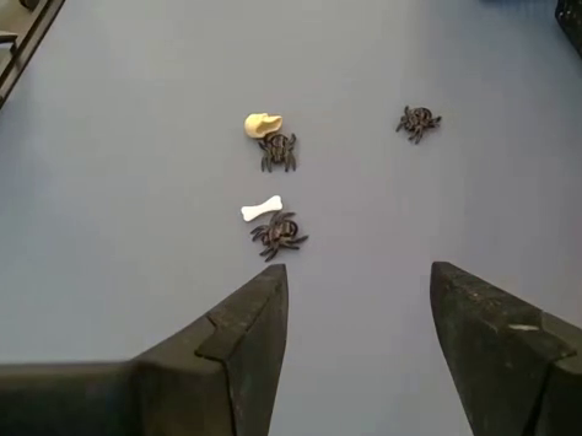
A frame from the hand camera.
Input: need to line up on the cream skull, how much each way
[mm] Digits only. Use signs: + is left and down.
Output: [49, -22]
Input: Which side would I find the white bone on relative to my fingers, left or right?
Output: left
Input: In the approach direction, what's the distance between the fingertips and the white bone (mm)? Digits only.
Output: 136
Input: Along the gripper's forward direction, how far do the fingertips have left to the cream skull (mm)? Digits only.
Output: 172
